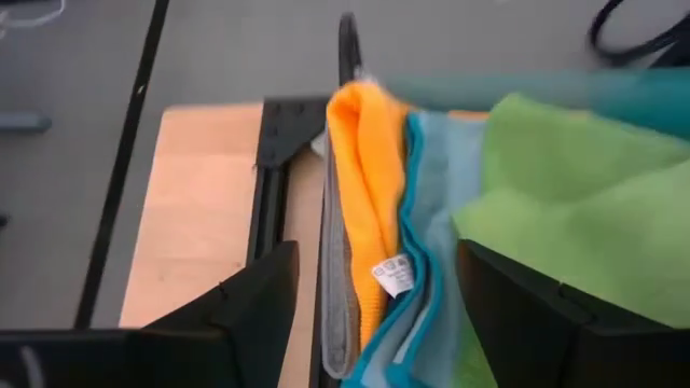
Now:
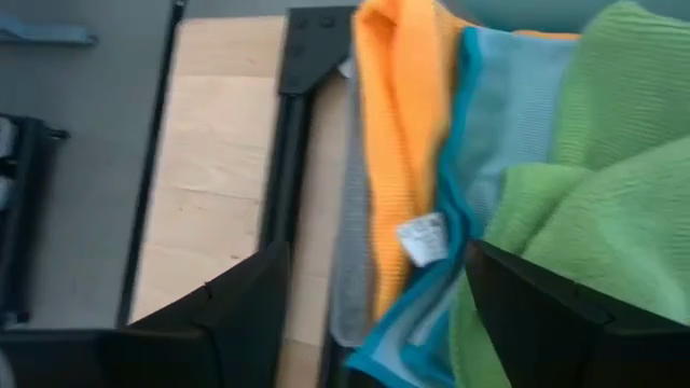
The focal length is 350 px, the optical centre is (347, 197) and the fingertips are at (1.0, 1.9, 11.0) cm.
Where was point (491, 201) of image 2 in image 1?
[444, 242]
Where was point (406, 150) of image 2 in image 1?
[374, 206]
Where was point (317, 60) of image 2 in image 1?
[290, 139]
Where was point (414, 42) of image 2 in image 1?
[373, 127]
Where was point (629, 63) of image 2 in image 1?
[525, 136]
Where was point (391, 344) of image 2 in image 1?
[377, 368]
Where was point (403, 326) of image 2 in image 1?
[386, 350]
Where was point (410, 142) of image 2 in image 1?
[376, 200]
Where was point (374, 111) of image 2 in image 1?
[347, 179]
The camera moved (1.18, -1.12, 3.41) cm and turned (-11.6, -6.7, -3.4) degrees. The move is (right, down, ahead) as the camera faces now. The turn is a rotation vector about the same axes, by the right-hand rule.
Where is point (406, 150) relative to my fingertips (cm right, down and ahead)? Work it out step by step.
Same point in image 1: (374, 206)
Lens distortion: small
With the camera's turn undone = (374, 206) rotated by (11.6, 6.7, 3.4) degrees = (418, 137)
Disparity in y = 137 - 150 = -13 px
Pixels from centre = 137 - 197 = -60 px
Depth = (focal length * move down - pixels from centre * move ahead) / disparity = (350 * (-1.12) - (-60) * 3.41) / (-13) = (-392 - (-204.6)) / (-13) = -187.4 / (-13) = 14.4 cm
Right of the camera = (x - centre x) * depth / focal length = (406 - 347) * 14.4 / 350 = 2.4 cm
Down from the camera = (y - centre y) * depth / focal length = (150 - 197) * 14.4 / 350 = -1.9 cm
From the fingertips = (right, down, depth) - fingertips = (2.4, -1.9, 14.4) - (1.0, 1.9, 11.0) = (1.4, -3.8, 3.4) cm
Between the fingers? no
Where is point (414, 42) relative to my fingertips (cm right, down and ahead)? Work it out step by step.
Same point in image 1: (373, 127)
Lens distortion: small
With the camera's turn undone = (373, 127) rotated by (11.6, 6.7, 3.4) degrees = (425, 50)
Disparity in x = 425 - 414 = 11 px
Pixels from centre = 425 - 347 = 78 px
Depth = (focal length * move right - pixels from centre * move ahead) / disparity = (350 * 1.18 - 78 * 3.41) / 11 = (413 - 265.98) / 11 = 147.02 / 11 = 13.4 cm
Right of the camera = (x - centre x) * depth / focal length = (414 - 347) * 13.4 / 350 = 2.6 cm
Down from the camera = (y - centre y) * depth / focal length = (42 - 197) * 13.4 / 350 = -5.9 cm
From the fingertips = (right, down, depth) - fingertips = (2.6, -5.9, 13.4) - (1.0, 1.9, 11.0) = (1.6, -7.8, 2.4) cm
Between the fingers? no
